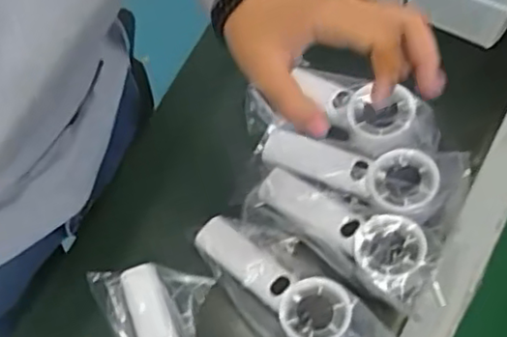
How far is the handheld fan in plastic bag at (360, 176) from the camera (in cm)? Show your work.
Opposite edges: (258, 148), (468, 175)
True size ≈ 18.7 cm
Apparent size = √((468 - 258)² + (175 - 148)²) = 212 px
Focal length ≈ 650 px
Depth = focal length × true size / apparent size = 650 × 18.7 / 212 = 57.3 cm
